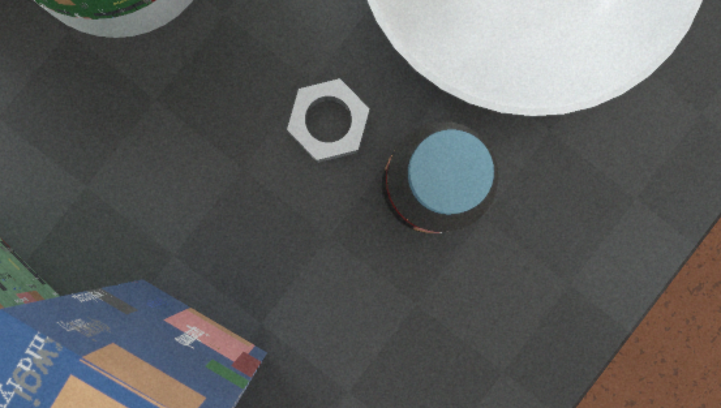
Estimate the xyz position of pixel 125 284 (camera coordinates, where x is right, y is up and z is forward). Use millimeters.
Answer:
(-95, -33, 431)

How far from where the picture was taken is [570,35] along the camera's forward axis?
18.71 inches

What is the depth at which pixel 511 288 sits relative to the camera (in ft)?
1.564

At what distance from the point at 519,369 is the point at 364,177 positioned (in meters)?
0.111

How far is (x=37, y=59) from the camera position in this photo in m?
0.476

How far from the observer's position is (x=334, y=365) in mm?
474

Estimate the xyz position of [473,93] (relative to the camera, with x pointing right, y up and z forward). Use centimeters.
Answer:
(4.8, 4.6, 44.2)

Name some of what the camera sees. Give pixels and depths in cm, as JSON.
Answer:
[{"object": "bottle", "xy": [440, 179], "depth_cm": 37.6}, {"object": "nut", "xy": [320, 95], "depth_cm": 46.1}]

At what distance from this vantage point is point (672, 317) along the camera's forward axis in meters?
1.141

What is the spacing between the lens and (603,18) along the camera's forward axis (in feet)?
1.548

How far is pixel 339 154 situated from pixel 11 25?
15.9 centimetres

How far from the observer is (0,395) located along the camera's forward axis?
0.899 feet

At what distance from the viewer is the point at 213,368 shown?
0.364 meters
